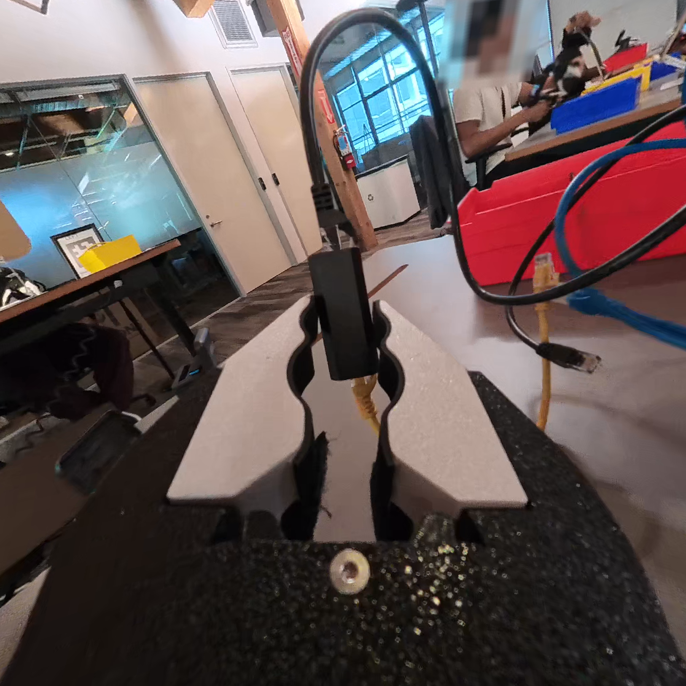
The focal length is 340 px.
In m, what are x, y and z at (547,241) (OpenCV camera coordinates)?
(0.243, -0.122, 0.403)

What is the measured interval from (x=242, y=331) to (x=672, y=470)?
3056 millimetres

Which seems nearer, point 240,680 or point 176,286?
point 240,680

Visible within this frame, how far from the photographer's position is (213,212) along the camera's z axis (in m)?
3.985

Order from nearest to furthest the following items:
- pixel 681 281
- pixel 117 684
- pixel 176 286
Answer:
pixel 117 684, pixel 681 281, pixel 176 286

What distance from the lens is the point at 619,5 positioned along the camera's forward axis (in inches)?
178.58

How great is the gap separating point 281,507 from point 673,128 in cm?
66.4

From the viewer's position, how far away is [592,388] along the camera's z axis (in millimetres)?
257

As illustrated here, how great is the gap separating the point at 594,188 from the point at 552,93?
7.643ft

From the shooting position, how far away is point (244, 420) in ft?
0.260

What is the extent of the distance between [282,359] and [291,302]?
319.3 cm

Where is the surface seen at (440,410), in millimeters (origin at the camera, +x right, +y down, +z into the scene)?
(23, 16, 82)

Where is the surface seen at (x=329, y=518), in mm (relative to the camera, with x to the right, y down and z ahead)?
(-11, 124, 245)

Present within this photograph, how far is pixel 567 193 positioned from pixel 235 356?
244 millimetres

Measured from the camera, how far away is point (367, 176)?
449.1 cm

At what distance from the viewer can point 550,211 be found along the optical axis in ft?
1.251

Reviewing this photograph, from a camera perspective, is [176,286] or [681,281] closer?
[681,281]

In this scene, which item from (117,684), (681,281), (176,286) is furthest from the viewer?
(176,286)

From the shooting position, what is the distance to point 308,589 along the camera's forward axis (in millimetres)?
49

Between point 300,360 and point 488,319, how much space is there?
35.0 centimetres

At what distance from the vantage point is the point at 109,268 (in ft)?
4.502

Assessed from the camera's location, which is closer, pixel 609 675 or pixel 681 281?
pixel 609 675

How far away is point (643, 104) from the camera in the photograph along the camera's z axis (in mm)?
1285
